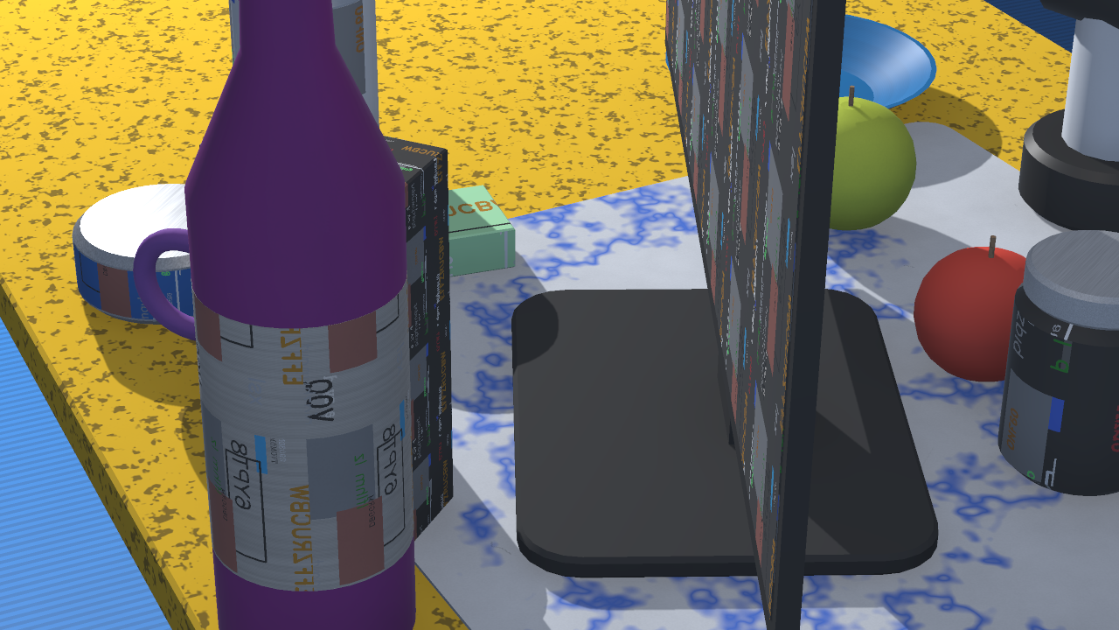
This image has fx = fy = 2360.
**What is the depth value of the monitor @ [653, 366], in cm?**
About 105.2 centimetres

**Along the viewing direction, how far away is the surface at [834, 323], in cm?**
About 108.7 centimetres

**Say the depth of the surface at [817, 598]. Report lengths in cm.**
About 91.9 centimetres

